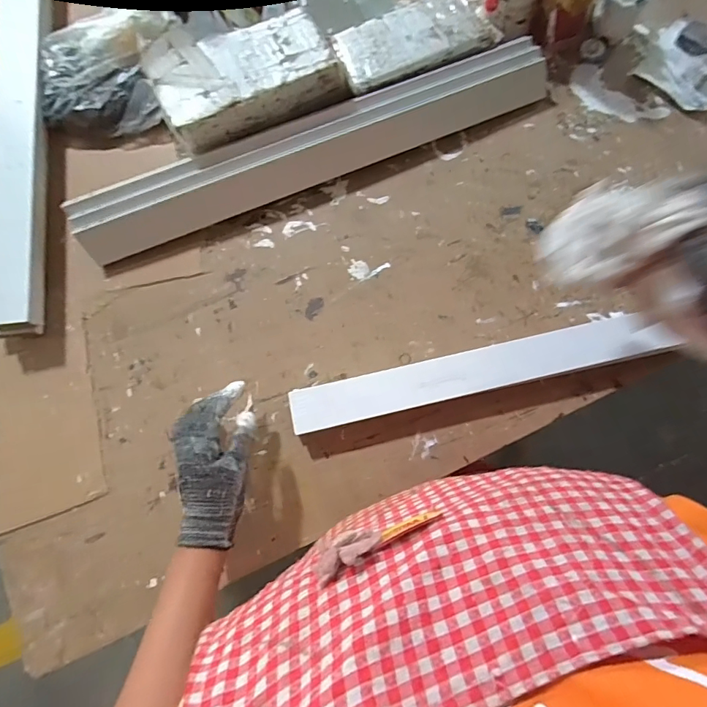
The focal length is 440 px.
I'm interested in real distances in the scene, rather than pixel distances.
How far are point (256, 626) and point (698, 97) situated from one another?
81.9 centimetres

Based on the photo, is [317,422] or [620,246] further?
[317,422]

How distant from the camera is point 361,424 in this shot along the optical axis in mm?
553

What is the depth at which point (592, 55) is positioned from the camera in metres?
0.585

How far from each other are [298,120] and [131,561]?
1.908 feet

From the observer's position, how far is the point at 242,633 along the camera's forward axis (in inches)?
8.51

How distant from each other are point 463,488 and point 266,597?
119 mm

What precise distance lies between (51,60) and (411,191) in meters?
0.521

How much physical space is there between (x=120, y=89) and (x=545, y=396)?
0.709 meters

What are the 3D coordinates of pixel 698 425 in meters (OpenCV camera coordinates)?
(1.108, 0.228, 1.311)

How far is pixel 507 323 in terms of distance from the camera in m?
0.552

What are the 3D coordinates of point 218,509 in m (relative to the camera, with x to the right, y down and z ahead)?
(-0.124, 0.146, 0.447)

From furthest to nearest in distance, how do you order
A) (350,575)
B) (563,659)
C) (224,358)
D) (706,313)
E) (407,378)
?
(224,358) → (407,378) → (706,313) → (350,575) → (563,659)

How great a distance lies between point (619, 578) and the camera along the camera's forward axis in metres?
0.180

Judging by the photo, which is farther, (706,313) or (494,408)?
(494,408)

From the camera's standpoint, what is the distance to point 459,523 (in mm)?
217

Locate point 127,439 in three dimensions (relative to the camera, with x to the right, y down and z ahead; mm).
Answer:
(-268, 100, 578)

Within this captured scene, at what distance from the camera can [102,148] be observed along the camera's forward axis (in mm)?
653

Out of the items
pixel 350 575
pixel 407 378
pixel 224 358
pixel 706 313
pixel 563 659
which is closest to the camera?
pixel 563 659

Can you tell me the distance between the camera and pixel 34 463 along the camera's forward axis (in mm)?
579

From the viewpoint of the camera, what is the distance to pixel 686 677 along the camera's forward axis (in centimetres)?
15.1

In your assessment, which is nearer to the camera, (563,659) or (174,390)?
(563,659)

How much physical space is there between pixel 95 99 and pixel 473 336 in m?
0.605
